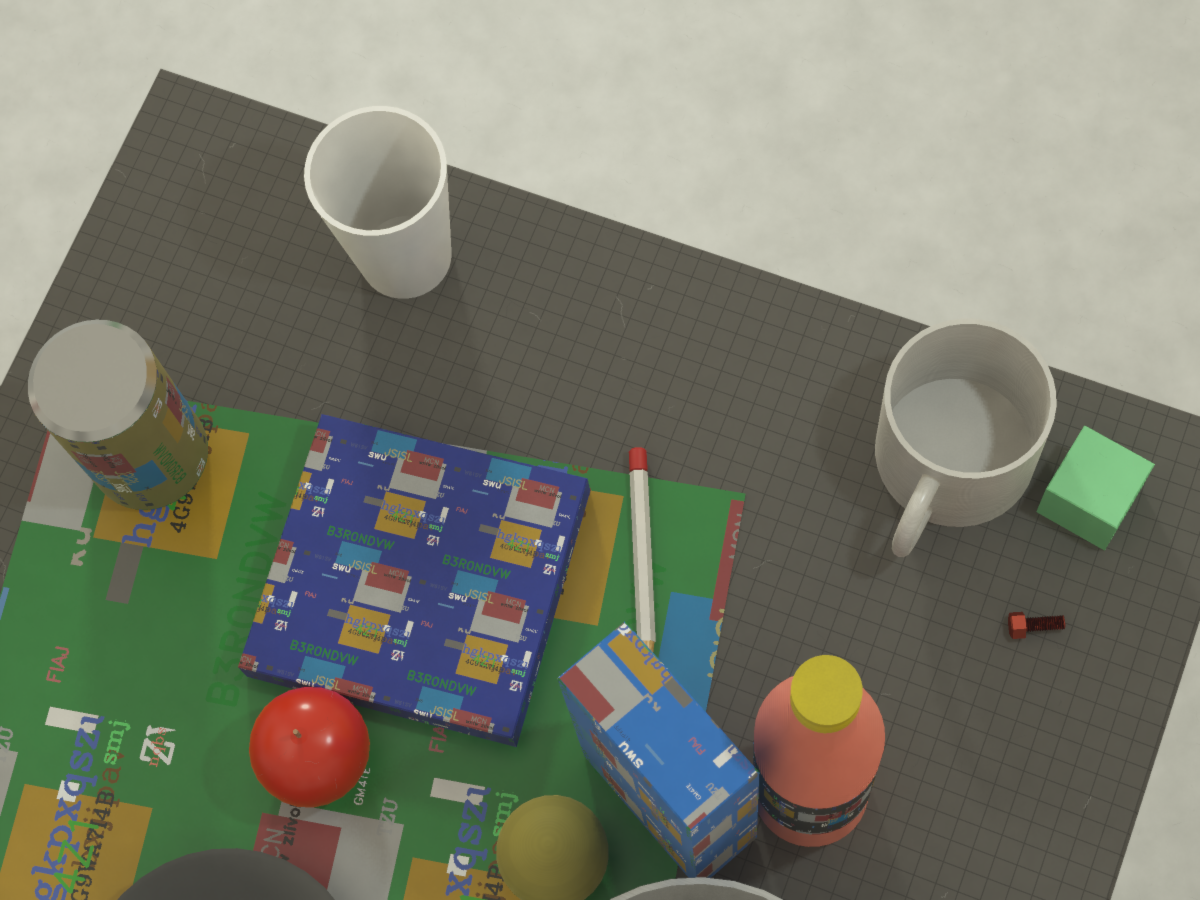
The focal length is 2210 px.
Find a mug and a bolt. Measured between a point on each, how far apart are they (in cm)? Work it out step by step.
Mug: at (962, 425), depth ≈ 120.0 cm
Bolt: at (1032, 624), depth ≈ 115.7 cm
Offset across the image ≈ 10.9 cm
Depth offset = 120.0 - 115.7 = 4.3 cm
Straight-line distance = √(offset across the image² + depth offset²) = √(10.9² + 4.3²) = 11.7 cm
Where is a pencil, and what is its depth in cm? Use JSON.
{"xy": [642, 546], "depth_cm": 118.3}
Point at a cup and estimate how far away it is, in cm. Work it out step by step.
Pixel: (384, 191)
Edge pixels: (336, 238), (445, 160)
Span in the image = √((445 - 336)² + (238 - 160)²) = 134 px
Actual span ≈ 7.3 cm
Depth = focal length · actual span / span in the image = 2210 · 7.3 / 134 = 120.4 cm
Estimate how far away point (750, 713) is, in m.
1.160
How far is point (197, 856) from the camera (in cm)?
113.2
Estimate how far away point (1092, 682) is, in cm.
115.5
